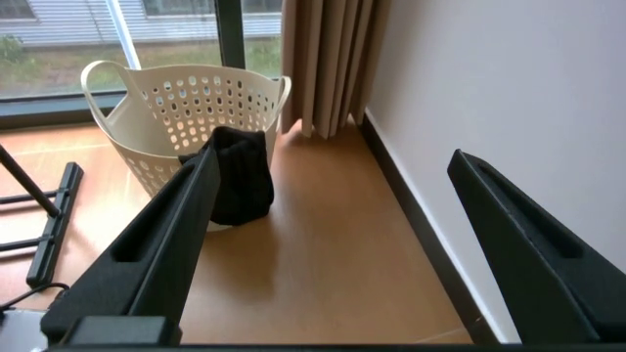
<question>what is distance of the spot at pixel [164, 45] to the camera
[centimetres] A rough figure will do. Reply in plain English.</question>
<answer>It's about 111 cm away.</answer>
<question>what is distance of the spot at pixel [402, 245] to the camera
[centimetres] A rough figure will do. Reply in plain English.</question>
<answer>It's about 93 cm away.</answer>
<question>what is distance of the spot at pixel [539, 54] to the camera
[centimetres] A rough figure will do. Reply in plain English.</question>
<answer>It's about 56 cm away.</answer>
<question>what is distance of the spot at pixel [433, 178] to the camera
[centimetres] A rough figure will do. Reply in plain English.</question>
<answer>It's about 90 cm away.</answer>
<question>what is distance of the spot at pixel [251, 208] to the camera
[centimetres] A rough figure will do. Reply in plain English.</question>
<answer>It's about 67 cm away.</answer>
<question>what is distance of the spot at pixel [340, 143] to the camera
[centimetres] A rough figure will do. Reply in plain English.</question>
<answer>It's about 123 cm away.</answer>
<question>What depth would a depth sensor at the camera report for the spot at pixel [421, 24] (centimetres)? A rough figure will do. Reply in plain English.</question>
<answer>Approximately 84 cm.</answer>
